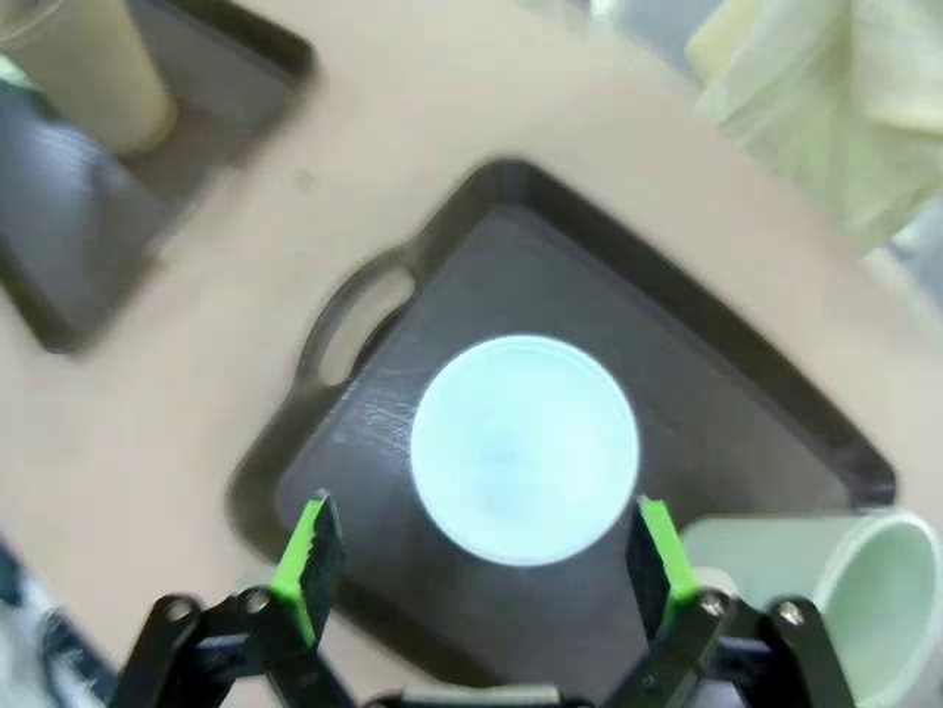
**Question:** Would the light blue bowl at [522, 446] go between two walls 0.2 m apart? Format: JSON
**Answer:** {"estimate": true}

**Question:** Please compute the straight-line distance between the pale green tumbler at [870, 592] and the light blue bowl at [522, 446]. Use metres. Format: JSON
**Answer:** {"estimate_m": 0.198}

